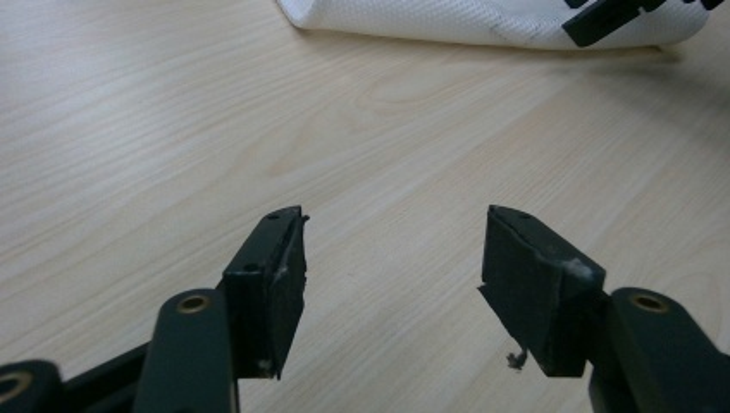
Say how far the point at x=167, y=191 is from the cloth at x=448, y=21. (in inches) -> They're about 8.8in apart.
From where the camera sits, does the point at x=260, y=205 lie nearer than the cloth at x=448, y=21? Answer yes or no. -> Yes.
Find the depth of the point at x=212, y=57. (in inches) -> Close to 9.8in.
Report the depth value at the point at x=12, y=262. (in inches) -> Depth: 6.1in.
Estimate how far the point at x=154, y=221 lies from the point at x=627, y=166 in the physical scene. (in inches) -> The distance is about 10.4in.
